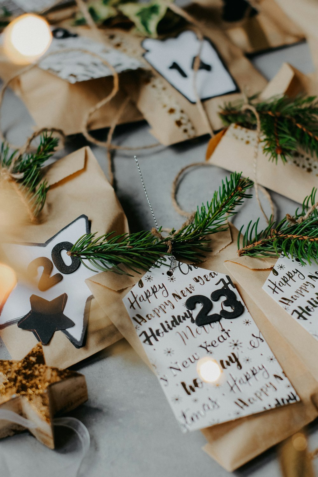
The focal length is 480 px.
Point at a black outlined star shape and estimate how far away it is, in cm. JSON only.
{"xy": [45, 317], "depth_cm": 27.2}
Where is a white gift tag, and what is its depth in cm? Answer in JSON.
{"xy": [204, 346], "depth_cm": 25.6}
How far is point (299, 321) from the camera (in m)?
0.256
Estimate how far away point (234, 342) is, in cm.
25.7
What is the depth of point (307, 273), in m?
0.271
